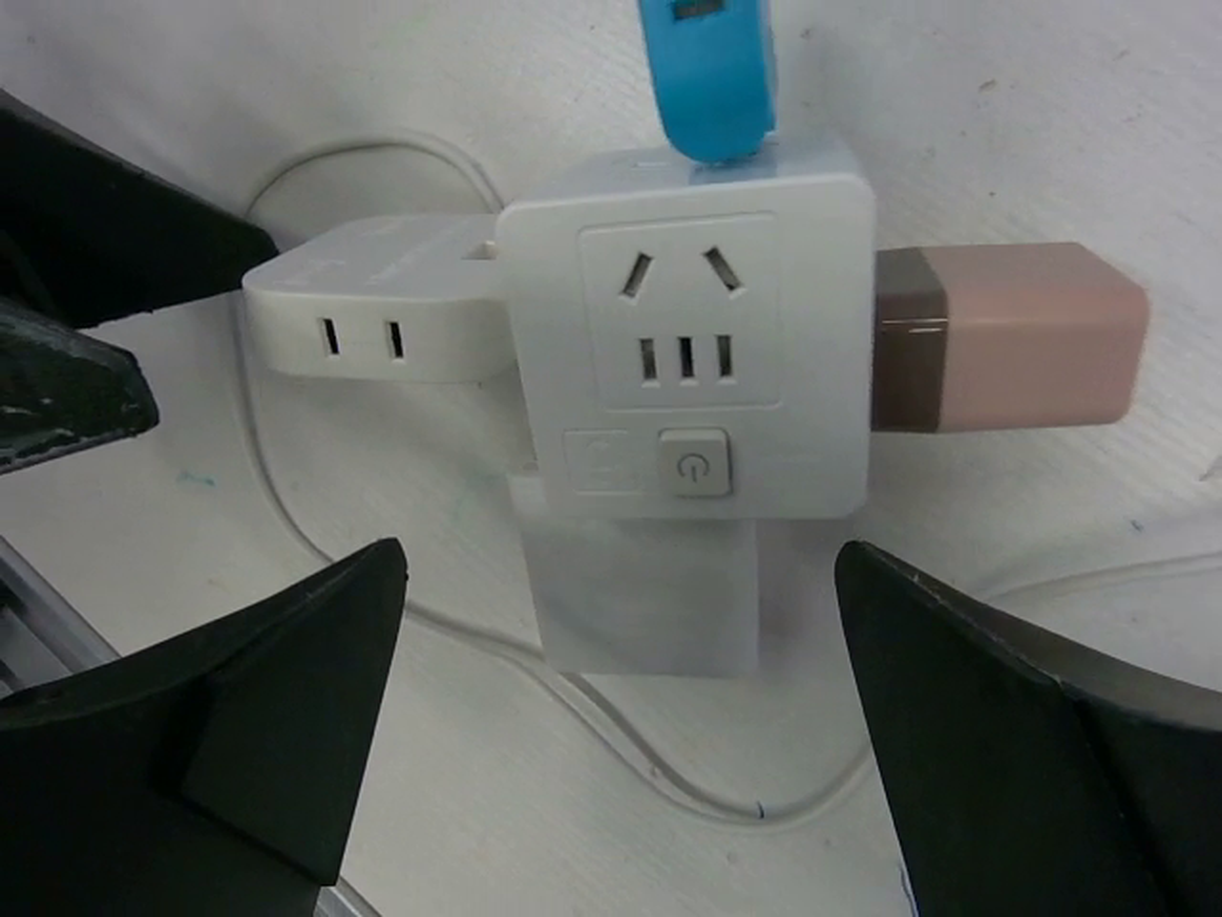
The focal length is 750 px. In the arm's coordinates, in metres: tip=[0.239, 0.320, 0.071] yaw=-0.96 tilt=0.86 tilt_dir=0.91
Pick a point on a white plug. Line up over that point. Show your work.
White plug: pixel (388, 297)
Where the gripper would land: (633, 553)
Offset right in the picture ≈ -0.032 m
Offset up in the picture ≈ 0.050 m
Picture right, in the arm's axes = (cos(yaw), sin(yaw)) = (cos(-0.96), sin(-0.96)) = (0.574, -0.819)
Picture up, in the arm's axes = (-sin(yaw), cos(yaw)) = (0.819, 0.574)
Move = offset right × picture right + offset up × picture up = -0.032 × (0.574, -0.819) + 0.050 × (0.819, 0.574) = (0.023, 0.055) m
New position = tip + move = (0.239, 0.320) + (0.023, 0.055) = (0.262, 0.375) m
Length of the move = √(0.023² + 0.055²) = 0.060 m
Already lined up (within 0.02 m)? 0.060 ≥ 0.02, so no
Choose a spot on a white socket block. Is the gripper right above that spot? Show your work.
White socket block: pixel (684, 295)
Where the gripper would land: (633, 553)
Offset right in the picture ≈ 0.022 m
Offset up in the picture ≈ 0.046 m
Picture right, in the arm's axes = (cos(yaw), sin(yaw)) = (cos(-0.96), sin(-0.96)) = (0.574, -0.819)
Picture up, in the arm's axes = (-sin(yaw), cos(yaw)) = (0.819, 0.574)
Move = offset right × picture right + offset up × picture up = 0.022 × (0.574, -0.819) + 0.046 × (0.819, 0.574) = (0.050, 0.008) m
New position = tip + move = (0.239, 0.320) + (0.050, 0.008) = (0.289, 0.328) m
Length of the move = √(0.050² + 0.008²) = 0.051 m
Lined up (within 0.02 m)? 0.051 ≥ 0.02, so no
